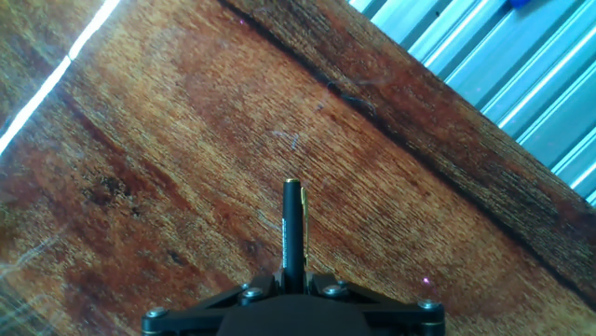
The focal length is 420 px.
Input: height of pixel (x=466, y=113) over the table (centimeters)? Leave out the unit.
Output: 0.0
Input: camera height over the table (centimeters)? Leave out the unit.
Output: 35.9
